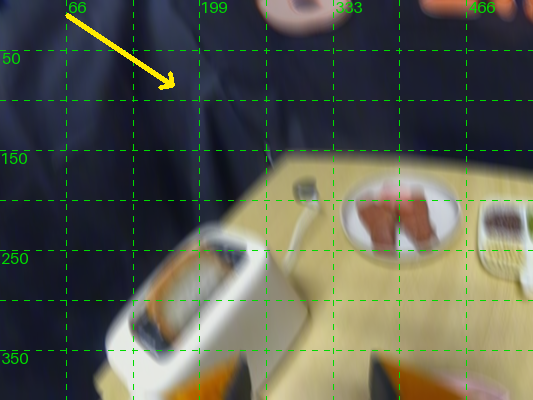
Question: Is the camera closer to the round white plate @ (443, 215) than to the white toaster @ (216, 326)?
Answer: No

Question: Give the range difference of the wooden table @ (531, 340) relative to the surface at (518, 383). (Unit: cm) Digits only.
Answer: 3

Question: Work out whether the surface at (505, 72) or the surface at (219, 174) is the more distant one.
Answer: surface at (219, 174)

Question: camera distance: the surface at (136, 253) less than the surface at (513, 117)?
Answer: No

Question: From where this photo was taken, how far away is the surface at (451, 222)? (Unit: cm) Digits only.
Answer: 40

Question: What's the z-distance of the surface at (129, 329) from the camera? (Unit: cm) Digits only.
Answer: 26

